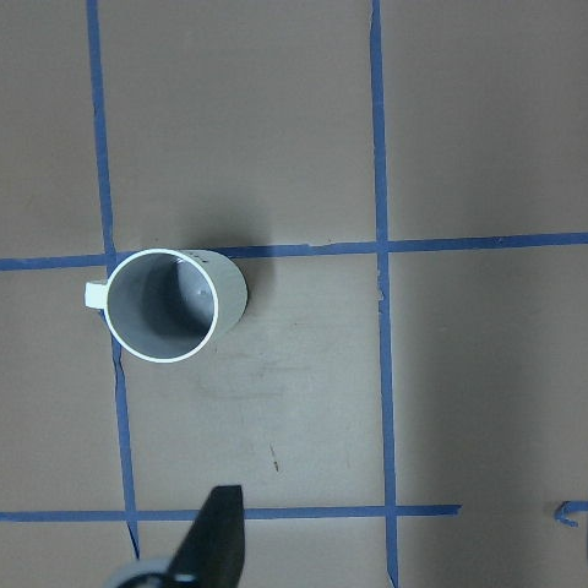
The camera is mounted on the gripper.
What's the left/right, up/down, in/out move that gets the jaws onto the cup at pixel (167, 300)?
190 millimetres left, then 17 millimetres up, then 344 millimetres forward
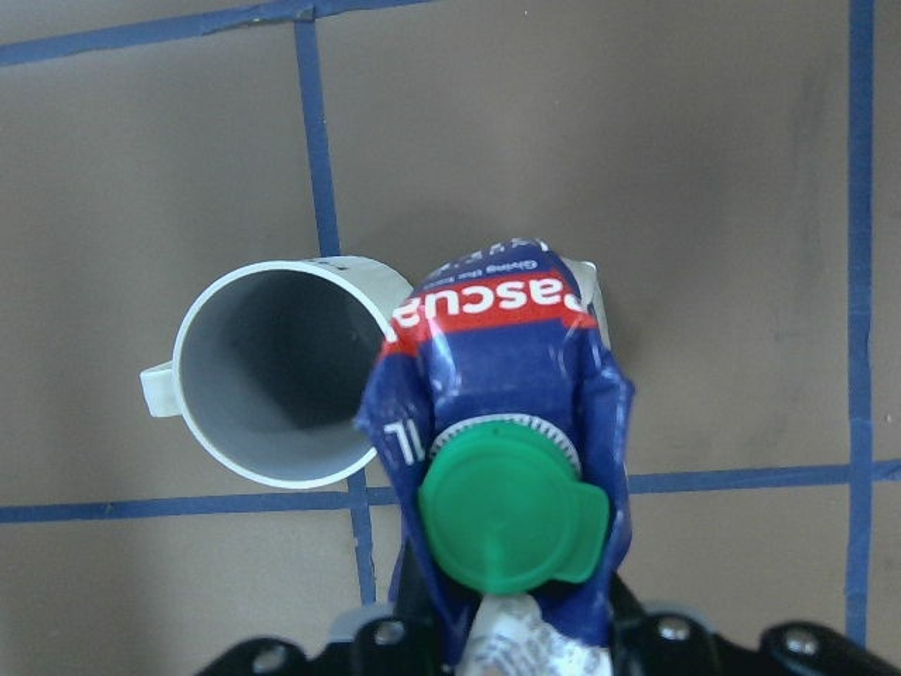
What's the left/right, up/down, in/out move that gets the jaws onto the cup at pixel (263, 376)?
98 millimetres left, then 29 millimetres up, then 138 millimetres forward
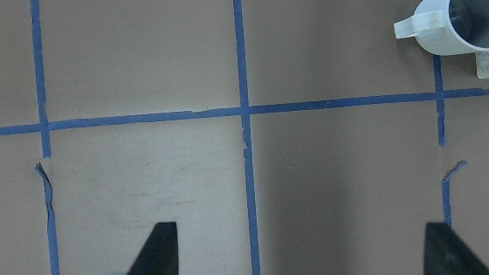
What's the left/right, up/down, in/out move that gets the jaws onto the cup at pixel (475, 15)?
236 millimetres right, then 108 millimetres up, then 332 millimetres forward
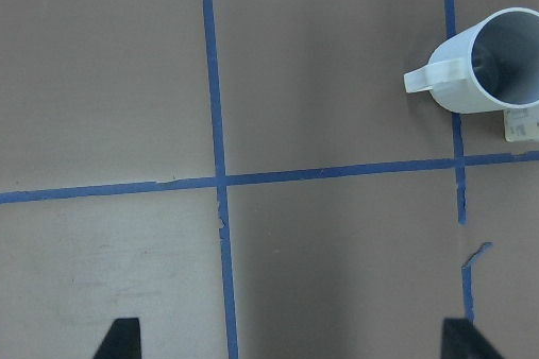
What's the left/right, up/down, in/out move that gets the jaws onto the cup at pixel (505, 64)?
234 millimetres right, then 110 millimetres up, then 325 millimetres forward
